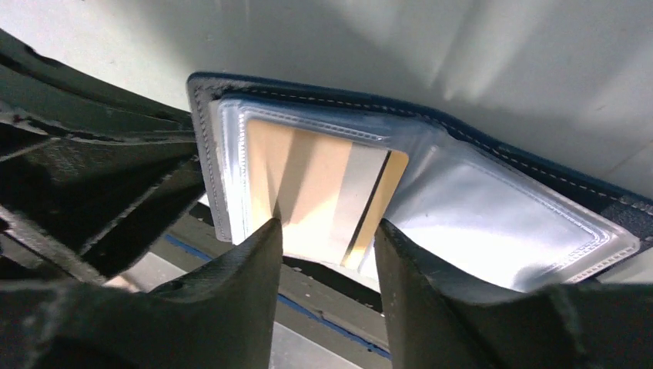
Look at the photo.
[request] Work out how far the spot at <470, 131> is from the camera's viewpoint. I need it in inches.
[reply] 4.2 inches.
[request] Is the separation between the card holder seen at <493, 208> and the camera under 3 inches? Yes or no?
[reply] No.
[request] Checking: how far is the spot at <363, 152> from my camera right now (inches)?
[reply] 4.3 inches.
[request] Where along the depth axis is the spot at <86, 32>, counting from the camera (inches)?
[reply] 6.1 inches.
